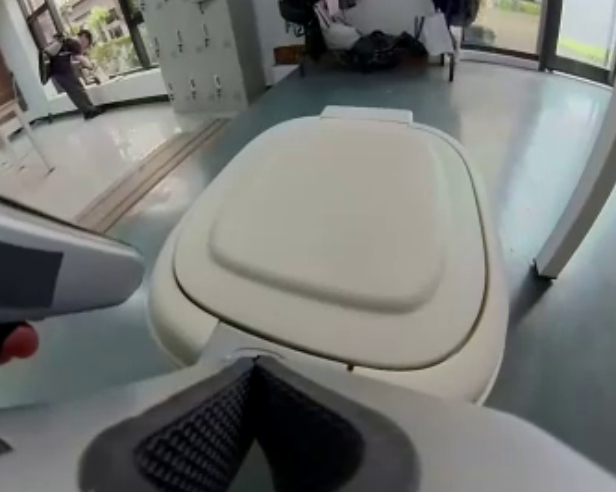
Pixel [128, 335] or pixel [91, 123], which one's closer? Tell me briefly.
Answer: Of pixel [128, 335] and pixel [91, 123], the one nearer the lens is pixel [128, 335].
How far is pixel [302, 65] away from pixel [282, 117]? [feet] Tell me briefly.
Answer: The 3D distance between pixel [302, 65] and pixel [282, 117] comes to 3.2 ft.
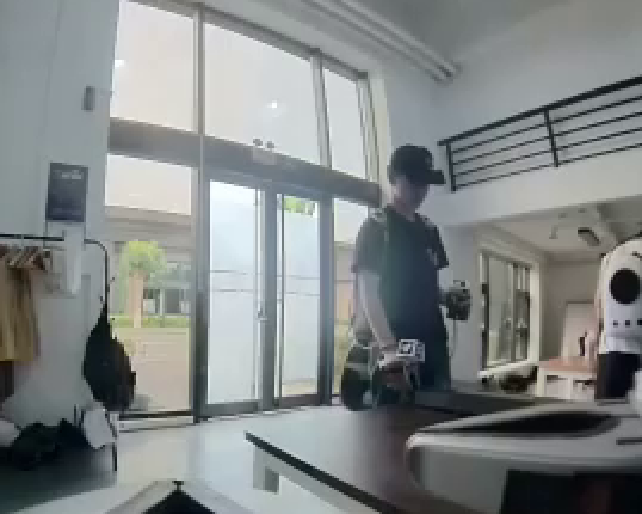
Pixel [161, 271] or pixel [473, 190], which one's closer? Tell me briefly.
Answer: Of pixel [161, 271] and pixel [473, 190], the one nearer the lens is pixel [161, 271].
How far is pixel [459, 204] away from pixel [161, 271]? [feet] Tell me briefly.
Answer: The 3D distance between pixel [459, 204] and pixel [161, 271] comes to 14.8 ft.
